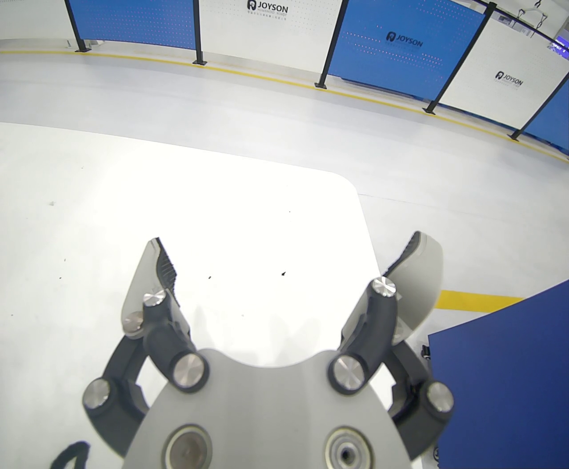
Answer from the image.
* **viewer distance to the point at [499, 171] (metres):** 1.93
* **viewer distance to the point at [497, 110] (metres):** 2.35
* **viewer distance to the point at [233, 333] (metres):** 0.22
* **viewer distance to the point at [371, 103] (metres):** 2.36
